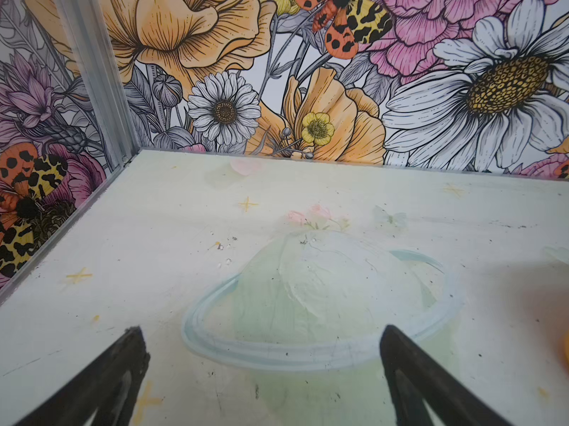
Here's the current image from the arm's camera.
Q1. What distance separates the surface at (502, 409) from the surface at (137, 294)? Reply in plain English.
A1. Roughly 12.1 in.

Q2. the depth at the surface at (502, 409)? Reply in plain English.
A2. I'd estimate 7.6 in.

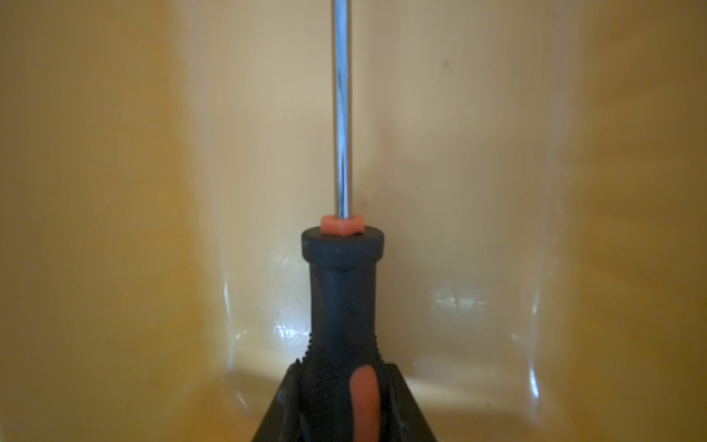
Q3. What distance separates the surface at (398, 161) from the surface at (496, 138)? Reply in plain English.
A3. Roughly 1.3 in.

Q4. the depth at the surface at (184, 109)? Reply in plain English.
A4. I'd estimate 3.8 in.

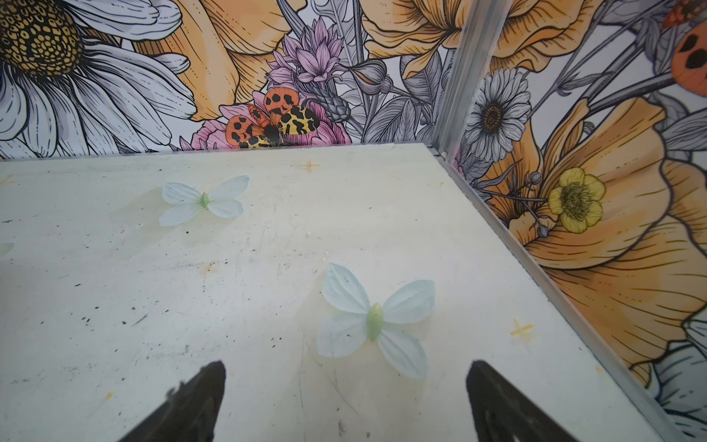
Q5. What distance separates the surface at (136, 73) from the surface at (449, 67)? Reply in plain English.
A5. Roughly 18.3 in.

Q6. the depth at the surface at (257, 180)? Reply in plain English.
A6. I'd estimate 12.7 in.

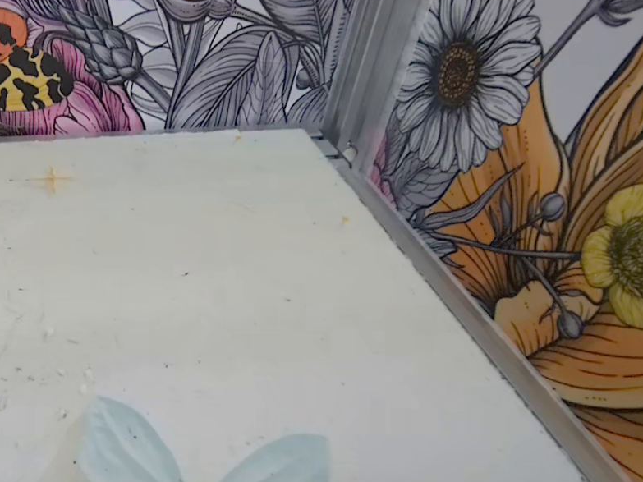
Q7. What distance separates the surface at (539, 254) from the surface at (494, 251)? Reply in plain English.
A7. Roughly 1.3 in.

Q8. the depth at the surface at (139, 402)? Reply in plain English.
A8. I'd estimate 8.7 in.

